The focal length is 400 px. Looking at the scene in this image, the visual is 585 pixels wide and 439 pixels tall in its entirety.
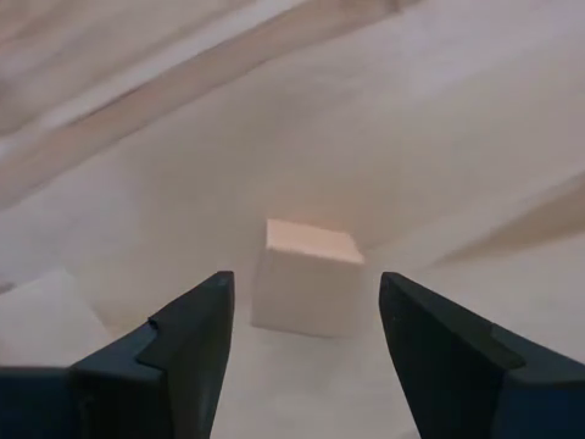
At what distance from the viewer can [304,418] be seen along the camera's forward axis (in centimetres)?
17.2

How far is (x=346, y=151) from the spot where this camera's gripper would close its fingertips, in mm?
56

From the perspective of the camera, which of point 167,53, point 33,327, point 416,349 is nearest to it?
point 416,349

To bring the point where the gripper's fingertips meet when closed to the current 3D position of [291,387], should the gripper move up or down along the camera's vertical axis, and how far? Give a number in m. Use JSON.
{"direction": "down", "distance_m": 0.051}

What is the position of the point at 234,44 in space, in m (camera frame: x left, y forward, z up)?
(0.019, 0.130, 0.058)

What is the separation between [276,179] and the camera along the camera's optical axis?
0.468 feet

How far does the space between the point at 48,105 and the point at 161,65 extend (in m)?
0.04

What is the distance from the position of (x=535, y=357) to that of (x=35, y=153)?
0.501 feet

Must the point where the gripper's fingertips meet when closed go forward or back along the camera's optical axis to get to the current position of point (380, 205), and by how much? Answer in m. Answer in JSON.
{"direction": "forward", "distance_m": 0.038}

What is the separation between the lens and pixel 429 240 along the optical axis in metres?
0.15

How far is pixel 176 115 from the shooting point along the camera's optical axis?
0.13 metres

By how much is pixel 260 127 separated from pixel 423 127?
0.189ft

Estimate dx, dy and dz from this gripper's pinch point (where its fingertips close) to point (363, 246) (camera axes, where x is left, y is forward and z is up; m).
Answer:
(-0.021, 0.042, 0.010)

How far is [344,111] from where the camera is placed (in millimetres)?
138

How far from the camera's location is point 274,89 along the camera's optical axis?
0.13 m

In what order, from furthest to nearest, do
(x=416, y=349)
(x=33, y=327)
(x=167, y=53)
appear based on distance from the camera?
(x=33, y=327) → (x=167, y=53) → (x=416, y=349)

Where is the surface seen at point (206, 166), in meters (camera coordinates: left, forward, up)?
(0.031, 0.139, 0.019)

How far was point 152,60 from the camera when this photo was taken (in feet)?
0.42

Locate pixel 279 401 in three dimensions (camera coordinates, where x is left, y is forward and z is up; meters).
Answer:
(0.006, 0.169, -0.078)

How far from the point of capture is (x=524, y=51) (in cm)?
13.7

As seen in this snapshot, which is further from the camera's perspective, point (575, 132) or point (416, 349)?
point (575, 132)

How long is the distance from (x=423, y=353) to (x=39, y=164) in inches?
5.33

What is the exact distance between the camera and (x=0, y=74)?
0.414ft

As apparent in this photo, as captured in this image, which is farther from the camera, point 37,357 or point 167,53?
point 37,357

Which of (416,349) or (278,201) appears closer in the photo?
(416,349)

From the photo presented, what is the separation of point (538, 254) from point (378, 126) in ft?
0.27
